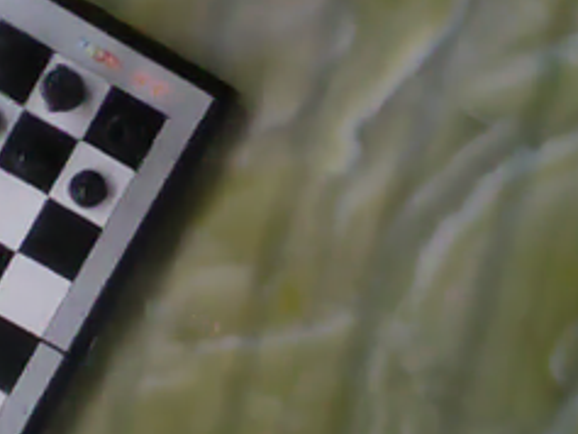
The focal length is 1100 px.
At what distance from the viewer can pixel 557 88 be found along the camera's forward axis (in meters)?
0.40

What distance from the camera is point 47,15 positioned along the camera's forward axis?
36.8 centimetres

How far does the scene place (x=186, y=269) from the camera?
0.40 m

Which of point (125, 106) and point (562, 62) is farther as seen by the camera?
point (562, 62)

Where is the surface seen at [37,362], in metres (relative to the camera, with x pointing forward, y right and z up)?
(0.379, -0.088, -0.051)

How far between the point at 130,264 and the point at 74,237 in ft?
0.07

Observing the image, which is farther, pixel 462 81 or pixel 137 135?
pixel 462 81

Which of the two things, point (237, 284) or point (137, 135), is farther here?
point (237, 284)

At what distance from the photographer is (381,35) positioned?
0.40m

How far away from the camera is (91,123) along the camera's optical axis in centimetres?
37.3

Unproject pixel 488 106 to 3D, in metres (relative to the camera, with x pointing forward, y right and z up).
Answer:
(0.402, 0.071, 0.040)

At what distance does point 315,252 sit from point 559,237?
0.290ft

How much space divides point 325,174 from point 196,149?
0.05 m

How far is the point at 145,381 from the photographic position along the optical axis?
399mm

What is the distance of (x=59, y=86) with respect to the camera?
14.36 inches

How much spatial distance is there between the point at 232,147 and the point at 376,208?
5.7cm

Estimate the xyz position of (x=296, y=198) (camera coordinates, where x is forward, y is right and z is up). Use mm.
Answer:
(398, 3, 7)

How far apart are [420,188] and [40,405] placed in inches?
6.15

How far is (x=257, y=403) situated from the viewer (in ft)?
1.33

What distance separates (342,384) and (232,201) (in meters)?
0.08

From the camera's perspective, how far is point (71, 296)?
0.38 meters
